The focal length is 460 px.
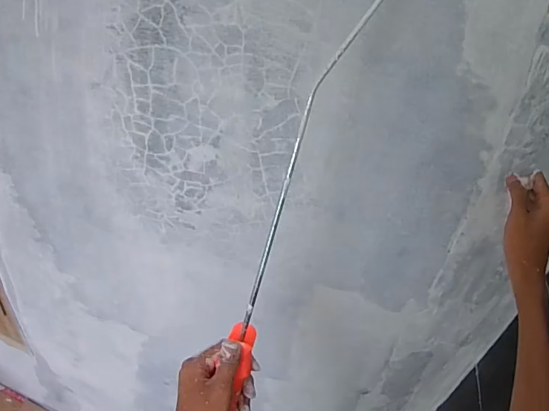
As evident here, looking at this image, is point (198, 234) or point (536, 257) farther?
point (198, 234)

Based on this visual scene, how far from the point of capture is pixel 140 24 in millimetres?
504

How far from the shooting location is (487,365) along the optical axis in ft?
2.415

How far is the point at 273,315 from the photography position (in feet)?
2.588

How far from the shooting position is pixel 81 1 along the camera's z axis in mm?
498

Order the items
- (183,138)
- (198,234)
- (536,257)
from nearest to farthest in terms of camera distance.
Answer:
(536,257) < (183,138) < (198,234)

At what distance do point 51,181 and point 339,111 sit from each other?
0.494 meters

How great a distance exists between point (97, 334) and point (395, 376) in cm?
65.8

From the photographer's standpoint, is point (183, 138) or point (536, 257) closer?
point (536, 257)

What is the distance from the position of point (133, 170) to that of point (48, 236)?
293 millimetres

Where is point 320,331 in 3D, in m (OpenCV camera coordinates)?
(0.080, 0.227, 0.795)

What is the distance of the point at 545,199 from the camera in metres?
0.427

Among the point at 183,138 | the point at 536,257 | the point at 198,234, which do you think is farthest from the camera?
the point at 198,234

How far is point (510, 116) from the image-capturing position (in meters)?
0.491

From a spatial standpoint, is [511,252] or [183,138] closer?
[511,252]

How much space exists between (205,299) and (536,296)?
0.550 metres

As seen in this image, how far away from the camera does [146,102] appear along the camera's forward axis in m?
0.571

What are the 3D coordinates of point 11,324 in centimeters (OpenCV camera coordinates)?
(-73.0, 36.2, 110.5)

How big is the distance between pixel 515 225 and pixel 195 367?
13.87 inches

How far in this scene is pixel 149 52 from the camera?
0.526 metres

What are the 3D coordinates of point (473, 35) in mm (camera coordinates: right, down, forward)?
(218, -180, 440)

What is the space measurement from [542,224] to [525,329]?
0.114 metres

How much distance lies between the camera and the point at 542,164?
521 mm
